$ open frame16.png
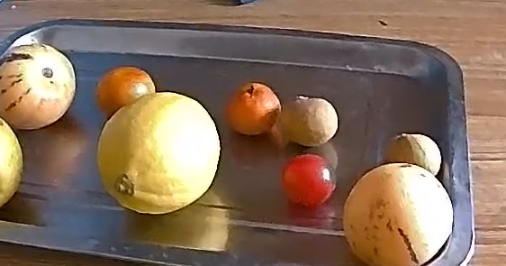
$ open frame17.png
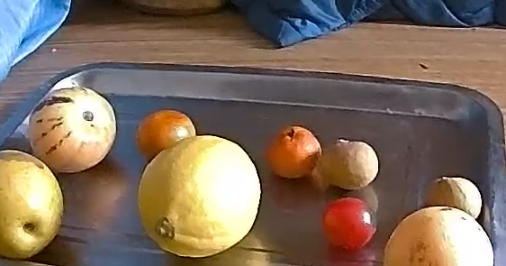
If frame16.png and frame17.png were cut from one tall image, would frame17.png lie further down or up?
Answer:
up
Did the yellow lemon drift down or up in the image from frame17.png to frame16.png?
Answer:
up
